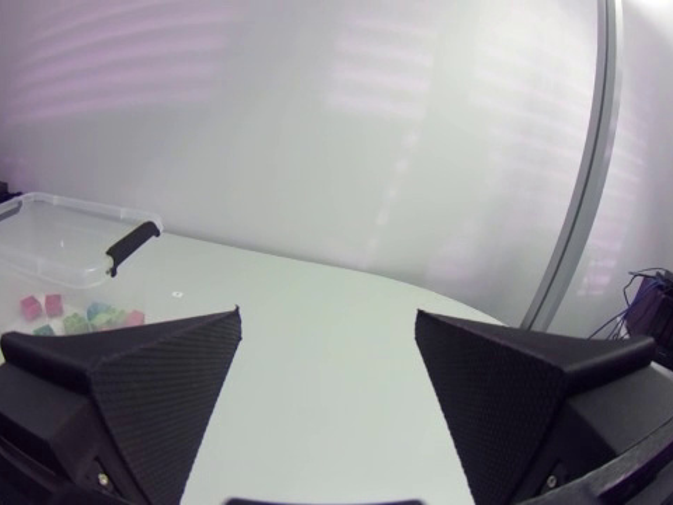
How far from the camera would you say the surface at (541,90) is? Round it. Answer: The depth is 66 centimetres.
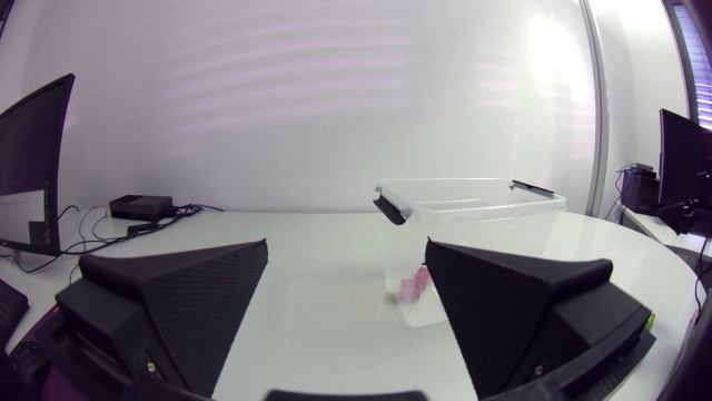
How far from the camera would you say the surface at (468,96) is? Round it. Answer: The depth is 79 centimetres.
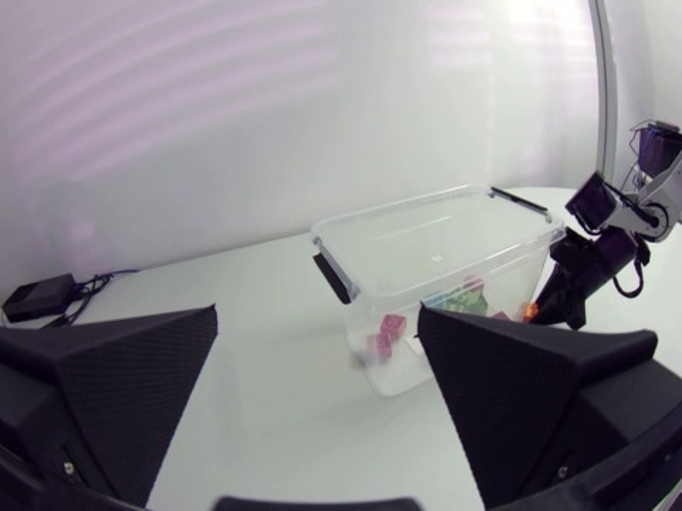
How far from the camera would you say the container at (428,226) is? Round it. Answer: The depth is 47 centimetres.
